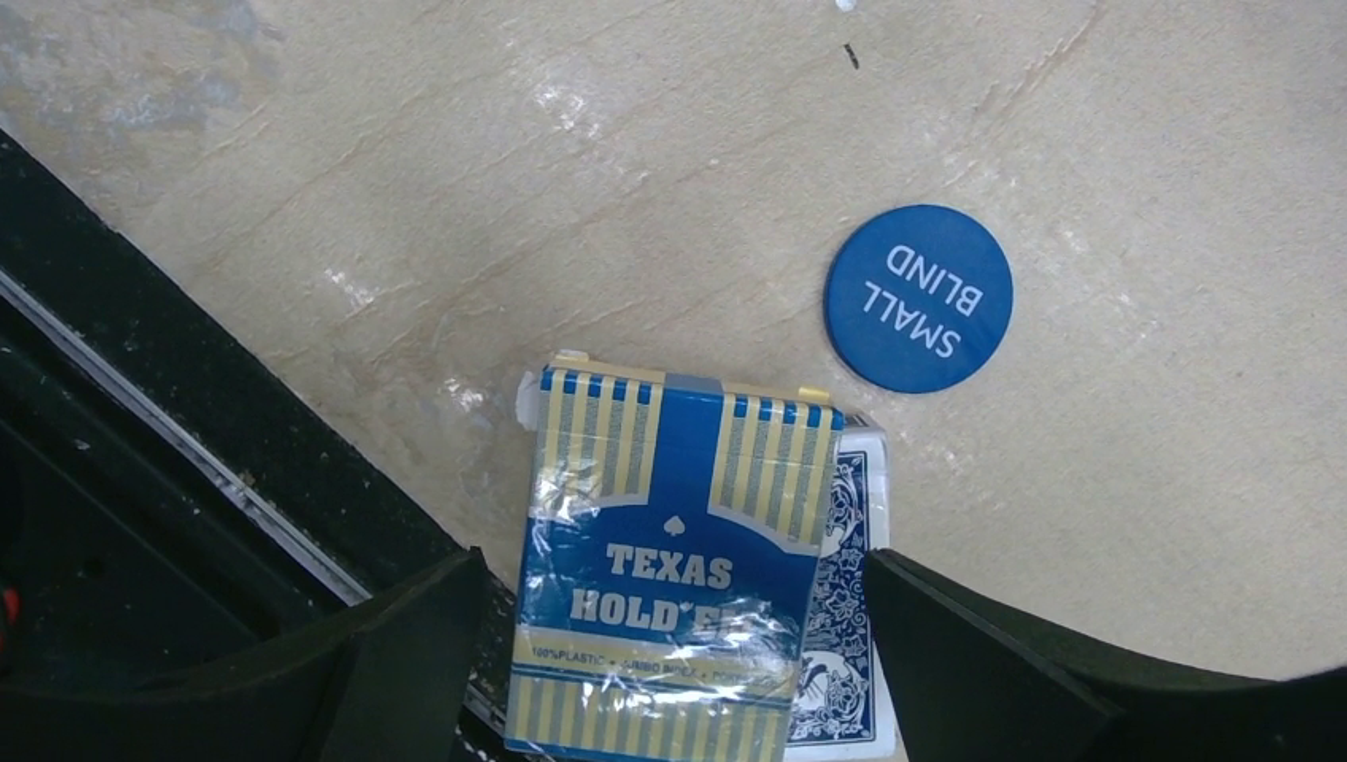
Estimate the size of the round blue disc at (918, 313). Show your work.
Actual size ≈ 4.9 cm
Opposite edges: (918, 205), (918, 392)
Size in pixels = 392 − 205 = 187 px
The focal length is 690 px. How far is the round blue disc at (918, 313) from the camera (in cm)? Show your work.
Depth = focal length × actual size / size in pixels = 690 × 4.9 / 187 = 18.1 cm
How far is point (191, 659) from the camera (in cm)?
19.0
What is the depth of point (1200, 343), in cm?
18.4
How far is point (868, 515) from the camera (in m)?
0.173
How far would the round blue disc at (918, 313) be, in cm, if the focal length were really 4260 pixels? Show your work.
Depth = focal length × actual size / size in pixels = 4260 × 4.9 / 187 = 111.6 cm
